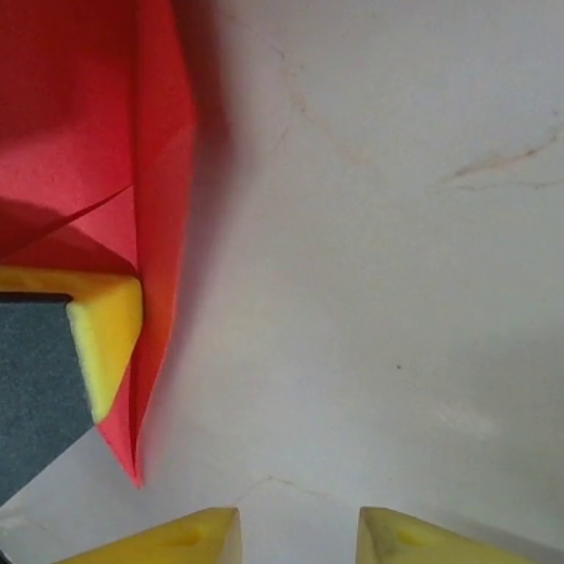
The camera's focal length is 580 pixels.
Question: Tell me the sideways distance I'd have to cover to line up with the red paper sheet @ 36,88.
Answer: 5.8 cm left

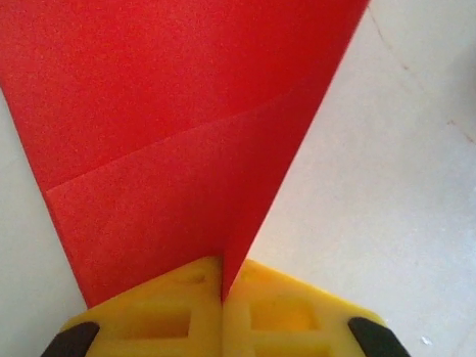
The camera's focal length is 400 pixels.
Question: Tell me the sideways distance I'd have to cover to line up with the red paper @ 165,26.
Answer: 1.3 cm left

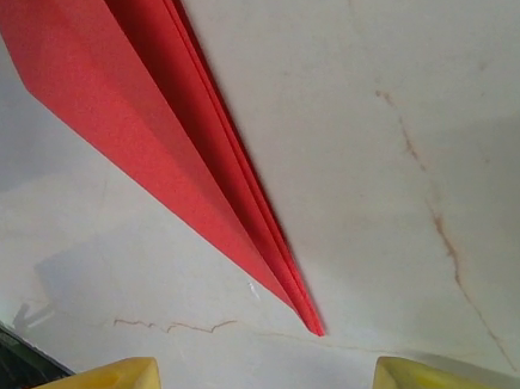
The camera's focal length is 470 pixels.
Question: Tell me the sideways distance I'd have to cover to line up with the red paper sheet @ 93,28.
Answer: 4.6 cm left

